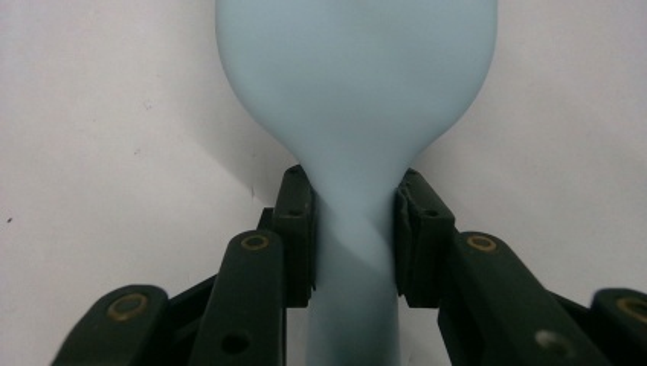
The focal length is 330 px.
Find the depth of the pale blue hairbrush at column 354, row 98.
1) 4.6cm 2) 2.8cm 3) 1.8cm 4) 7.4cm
4)
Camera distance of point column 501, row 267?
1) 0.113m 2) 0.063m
2)
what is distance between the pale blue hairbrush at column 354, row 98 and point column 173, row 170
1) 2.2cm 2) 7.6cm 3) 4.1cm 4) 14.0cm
2)
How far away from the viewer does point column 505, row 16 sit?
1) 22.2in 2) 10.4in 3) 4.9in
3)
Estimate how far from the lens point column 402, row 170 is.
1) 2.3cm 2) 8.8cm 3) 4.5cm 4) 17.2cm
2)
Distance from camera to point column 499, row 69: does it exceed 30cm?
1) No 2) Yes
1)
